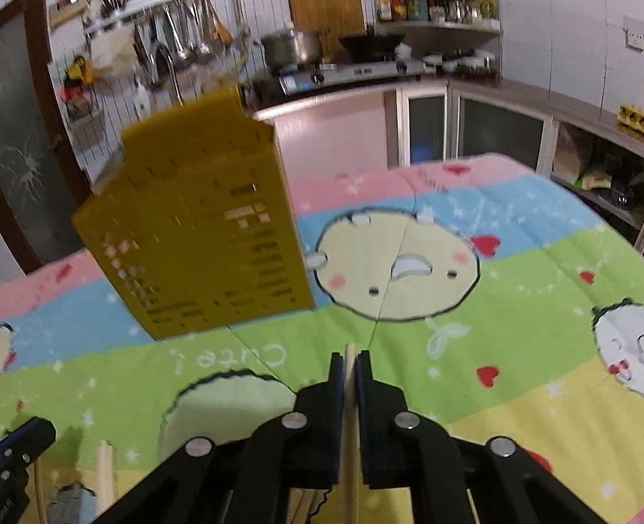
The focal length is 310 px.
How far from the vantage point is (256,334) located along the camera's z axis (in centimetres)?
22.7

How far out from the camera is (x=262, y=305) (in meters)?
0.233

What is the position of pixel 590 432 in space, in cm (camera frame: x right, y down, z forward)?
(15.4, 9.8, 10.8)

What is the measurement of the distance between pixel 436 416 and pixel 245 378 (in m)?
0.125

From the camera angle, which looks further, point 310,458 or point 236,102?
point 236,102

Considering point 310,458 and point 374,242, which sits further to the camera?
point 374,242

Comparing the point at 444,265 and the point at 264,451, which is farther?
the point at 444,265

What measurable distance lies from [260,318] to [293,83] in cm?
102.3

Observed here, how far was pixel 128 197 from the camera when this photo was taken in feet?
0.533

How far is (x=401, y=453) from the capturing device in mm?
64

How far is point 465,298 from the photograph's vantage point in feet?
0.681

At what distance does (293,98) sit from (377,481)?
114.8 centimetres

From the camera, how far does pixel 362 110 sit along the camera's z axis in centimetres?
116.8

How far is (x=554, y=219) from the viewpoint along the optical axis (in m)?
0.248

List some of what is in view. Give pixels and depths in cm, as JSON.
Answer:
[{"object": "pot", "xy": [292, 46], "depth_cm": 100.5}, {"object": "thin wooden stick", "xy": [350, 478], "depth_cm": 9.3}, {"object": "kitchen counter", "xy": [347, 92], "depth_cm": 103.0}]

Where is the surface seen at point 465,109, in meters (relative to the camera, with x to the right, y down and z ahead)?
(0.649, -0.725, 1.215)

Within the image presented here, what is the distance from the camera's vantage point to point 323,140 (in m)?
1.163

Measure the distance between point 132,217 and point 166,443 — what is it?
147 millimetres
